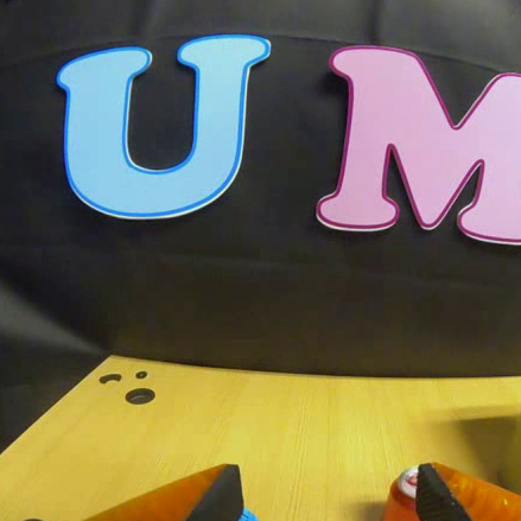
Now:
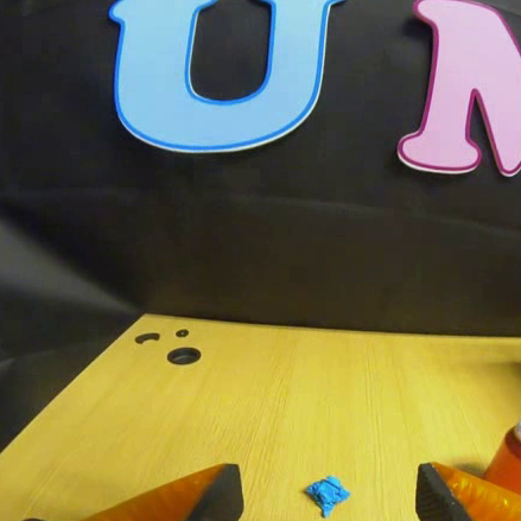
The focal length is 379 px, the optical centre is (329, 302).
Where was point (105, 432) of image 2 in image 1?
[67, 462]
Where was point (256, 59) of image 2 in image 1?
[184, 127]
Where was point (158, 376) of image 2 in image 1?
[116, 414]
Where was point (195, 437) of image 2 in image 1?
[139, 472]
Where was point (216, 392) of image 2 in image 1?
[164, 430]
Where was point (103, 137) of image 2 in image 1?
[61, 198]
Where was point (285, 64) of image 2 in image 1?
[209, 132]
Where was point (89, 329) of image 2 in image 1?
[61, 368]
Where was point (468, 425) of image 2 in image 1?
[394, 462]
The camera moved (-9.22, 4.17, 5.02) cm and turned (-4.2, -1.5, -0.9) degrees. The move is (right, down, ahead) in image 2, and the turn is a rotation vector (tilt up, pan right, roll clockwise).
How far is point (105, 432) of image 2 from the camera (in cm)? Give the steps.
In image 1: (67, 462)
Lens distortion: too large to triangulate
Depth ~ 37.2 cm
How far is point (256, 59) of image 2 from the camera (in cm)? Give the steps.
In image 1: (184, 127)
Lens distortion: too large to triangulate
Depth ~ 39.0 cm
